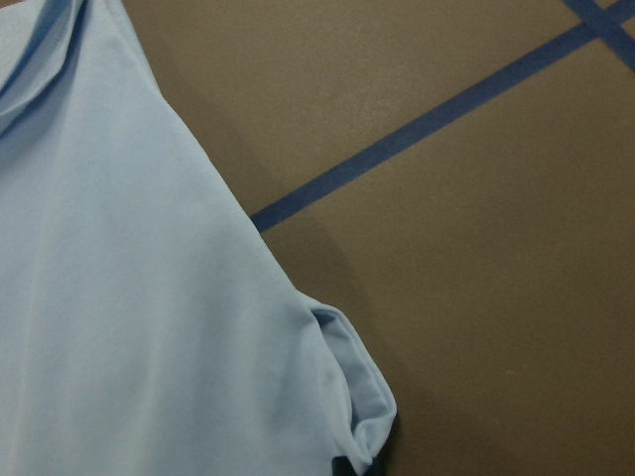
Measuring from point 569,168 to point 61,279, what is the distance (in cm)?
22.5

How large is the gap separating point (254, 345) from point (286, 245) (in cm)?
4.4

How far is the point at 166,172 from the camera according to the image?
212 mm

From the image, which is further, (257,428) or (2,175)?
(2,175)

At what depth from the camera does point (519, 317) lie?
0.168 meters

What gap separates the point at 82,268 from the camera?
0.211m

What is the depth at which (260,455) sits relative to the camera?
17.2 cm

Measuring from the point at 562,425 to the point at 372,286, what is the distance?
0.081 metres

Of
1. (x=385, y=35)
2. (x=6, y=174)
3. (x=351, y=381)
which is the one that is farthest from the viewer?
(x=6, y=174)

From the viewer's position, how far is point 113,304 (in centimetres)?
20.1

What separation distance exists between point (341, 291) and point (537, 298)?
73 millimetres

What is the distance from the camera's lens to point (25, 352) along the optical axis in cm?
20.5

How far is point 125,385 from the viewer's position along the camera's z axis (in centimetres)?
18.8

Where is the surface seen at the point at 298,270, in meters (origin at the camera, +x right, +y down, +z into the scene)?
(-0.009, 0.014, 0.193)

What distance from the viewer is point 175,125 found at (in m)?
0.218

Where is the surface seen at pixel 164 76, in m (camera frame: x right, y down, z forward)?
(-0.082, -0.085, 0.243)

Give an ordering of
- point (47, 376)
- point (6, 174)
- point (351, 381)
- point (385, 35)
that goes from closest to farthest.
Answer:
point (351, 381)
point (47, 376)
point (385, 35)
point (6, 174)

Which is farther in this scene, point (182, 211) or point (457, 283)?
point (182, 211)

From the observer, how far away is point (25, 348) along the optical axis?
20.7 centimetres

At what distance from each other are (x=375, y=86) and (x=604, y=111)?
95 millimetres

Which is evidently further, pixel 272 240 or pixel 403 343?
pixel 272 240

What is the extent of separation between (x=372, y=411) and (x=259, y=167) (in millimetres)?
116

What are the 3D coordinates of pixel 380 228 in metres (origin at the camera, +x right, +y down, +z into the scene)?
(0.026, -0.003, 0.190)
